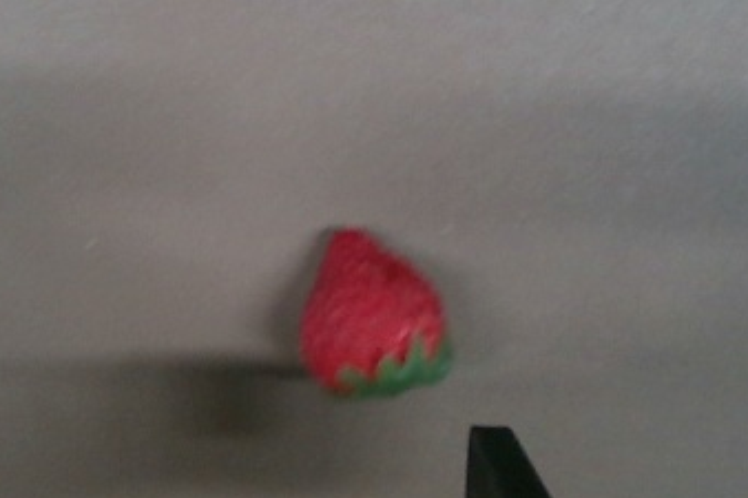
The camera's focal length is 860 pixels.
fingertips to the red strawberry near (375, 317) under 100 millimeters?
yes
